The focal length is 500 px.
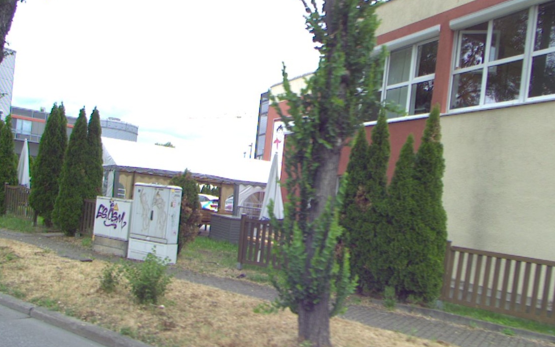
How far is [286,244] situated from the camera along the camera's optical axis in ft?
16.0

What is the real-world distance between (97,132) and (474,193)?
9530 millimetres

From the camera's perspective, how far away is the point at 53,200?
45.9ft

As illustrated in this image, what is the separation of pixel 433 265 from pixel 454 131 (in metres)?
4.12

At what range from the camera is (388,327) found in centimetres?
671

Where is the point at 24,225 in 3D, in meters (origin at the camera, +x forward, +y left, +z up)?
(14.06, 7.23, -1.44)

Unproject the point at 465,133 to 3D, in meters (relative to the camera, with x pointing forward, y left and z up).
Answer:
(10.83, -4.01, 0.81)

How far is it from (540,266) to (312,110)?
4828mm

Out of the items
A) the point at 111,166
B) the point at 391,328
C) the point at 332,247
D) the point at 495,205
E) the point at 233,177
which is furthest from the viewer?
the point at 233,177

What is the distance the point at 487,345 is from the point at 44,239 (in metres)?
10.8

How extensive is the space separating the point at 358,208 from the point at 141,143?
11421 mm

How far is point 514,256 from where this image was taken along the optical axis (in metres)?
7.72

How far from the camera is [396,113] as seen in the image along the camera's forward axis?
478 cm

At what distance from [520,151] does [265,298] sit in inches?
223

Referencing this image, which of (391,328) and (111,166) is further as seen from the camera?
(111,166)

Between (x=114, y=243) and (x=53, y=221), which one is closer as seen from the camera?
(x=114, y=243)

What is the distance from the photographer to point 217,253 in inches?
504

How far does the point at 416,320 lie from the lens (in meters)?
7.39

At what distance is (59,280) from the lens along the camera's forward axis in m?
7.03

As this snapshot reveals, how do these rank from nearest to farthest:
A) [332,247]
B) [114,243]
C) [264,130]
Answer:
[332,247] < [114,243] < [264,130]

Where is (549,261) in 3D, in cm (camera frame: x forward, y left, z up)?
(883, -485, -152)

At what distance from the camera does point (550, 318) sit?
7.31 m

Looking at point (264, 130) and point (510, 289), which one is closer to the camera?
point (510, 289)
